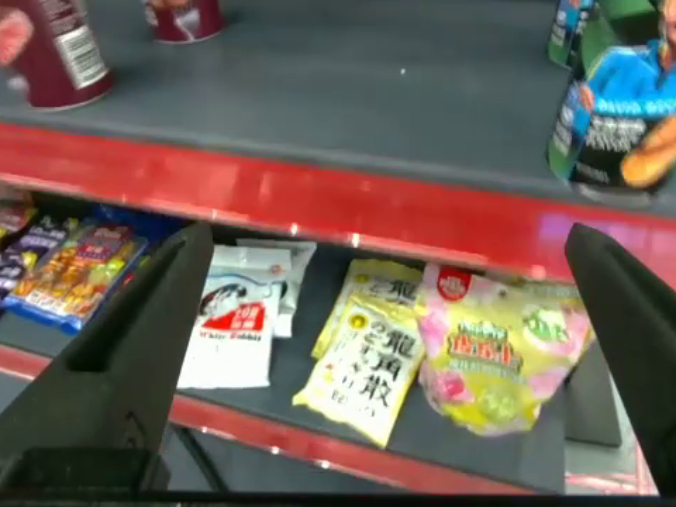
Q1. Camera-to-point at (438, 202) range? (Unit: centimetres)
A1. Around 24.4cm.

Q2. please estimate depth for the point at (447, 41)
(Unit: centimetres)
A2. Its depth is about 38.3cm.

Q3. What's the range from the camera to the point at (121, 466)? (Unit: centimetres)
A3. 6.5cm from the camera.

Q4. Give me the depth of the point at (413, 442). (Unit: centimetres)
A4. I'd estimate 55.8cm.

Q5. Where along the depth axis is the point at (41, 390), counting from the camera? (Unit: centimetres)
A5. 7.5cm, roughly.

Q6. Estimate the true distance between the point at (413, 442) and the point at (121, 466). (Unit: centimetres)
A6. About 54.6cm apart.

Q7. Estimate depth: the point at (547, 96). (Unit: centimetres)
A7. I'd estimate 29.8cm.

